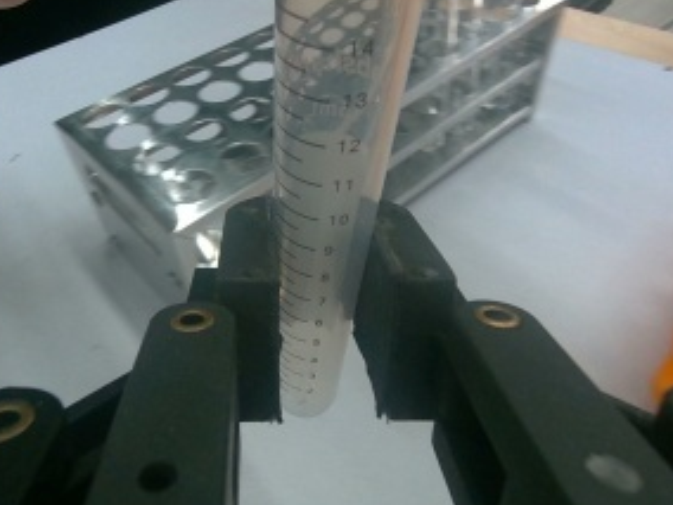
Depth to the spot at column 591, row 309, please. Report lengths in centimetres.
From the viewpoint of this photo, the spot at column 591, row 309 is 23.3 cm away.
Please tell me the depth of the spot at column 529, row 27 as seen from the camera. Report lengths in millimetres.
The spot at column 529, row 27 sits 267 mm from the camera.
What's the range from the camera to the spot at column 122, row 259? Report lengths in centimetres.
The spot at column 122, row 259 lies at roughly 25.7 cm from the camera.
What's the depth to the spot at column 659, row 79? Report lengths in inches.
Along the camera's viewing axis, the spot at column 659, row 79 is 14.1 in out.
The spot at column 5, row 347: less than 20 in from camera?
Yep
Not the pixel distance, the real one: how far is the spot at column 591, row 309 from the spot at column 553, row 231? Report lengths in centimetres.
The 3D distance between the spot at column 591, row 309 and the spot at column 553, row 231 comes to 4.8 cm.
